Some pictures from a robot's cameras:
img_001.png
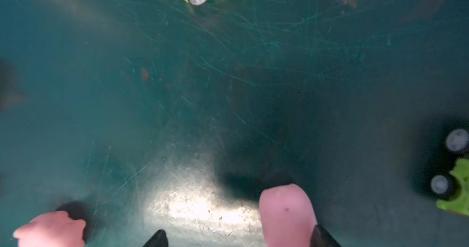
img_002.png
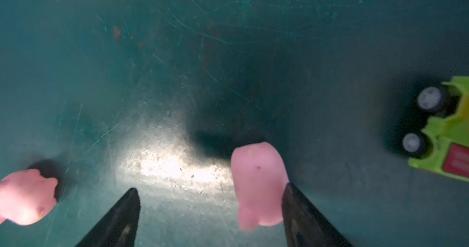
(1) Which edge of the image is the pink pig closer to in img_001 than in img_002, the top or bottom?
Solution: bottom
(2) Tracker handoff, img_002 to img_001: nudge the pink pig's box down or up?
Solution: down
